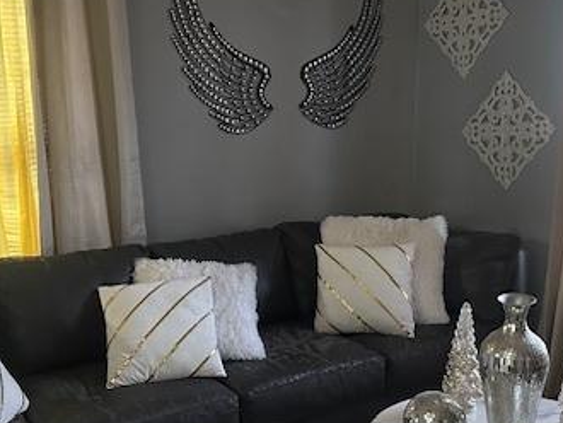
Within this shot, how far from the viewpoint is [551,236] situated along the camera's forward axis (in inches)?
125

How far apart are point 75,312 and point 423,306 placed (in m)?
1.43

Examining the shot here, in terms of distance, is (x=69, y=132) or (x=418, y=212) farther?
(x=418, y=212)

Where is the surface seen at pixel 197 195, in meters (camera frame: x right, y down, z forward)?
(-0.39, -0.07, 3.29)

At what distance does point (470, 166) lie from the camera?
3.67m

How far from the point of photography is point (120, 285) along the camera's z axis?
2635mm

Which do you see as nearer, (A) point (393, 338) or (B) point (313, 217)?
(A) point (393, 338)

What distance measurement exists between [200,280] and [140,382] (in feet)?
1.49

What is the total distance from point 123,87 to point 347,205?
1.42 metres

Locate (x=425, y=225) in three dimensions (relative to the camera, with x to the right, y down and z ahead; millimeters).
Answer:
(630, 69, 3167)

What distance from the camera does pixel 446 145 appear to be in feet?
12.4

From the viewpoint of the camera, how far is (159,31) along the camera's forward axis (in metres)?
3.11

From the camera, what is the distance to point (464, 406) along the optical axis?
2.07 metres

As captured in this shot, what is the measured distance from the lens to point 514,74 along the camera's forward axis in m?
3.41

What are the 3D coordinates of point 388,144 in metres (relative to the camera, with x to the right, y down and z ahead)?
(0.57, -0.35, 3.89)

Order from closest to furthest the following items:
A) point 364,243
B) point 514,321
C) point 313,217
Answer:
point 514,321 < point 364,243 < point 313,217

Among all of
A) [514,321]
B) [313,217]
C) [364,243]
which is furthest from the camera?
[313,217]

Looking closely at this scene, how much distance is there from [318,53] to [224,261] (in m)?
1.24

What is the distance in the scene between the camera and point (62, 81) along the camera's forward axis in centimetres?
279

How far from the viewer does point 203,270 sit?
275 cm

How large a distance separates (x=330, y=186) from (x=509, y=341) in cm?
195

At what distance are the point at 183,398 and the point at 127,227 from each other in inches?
37.3

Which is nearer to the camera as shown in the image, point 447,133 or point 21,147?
point 21,147
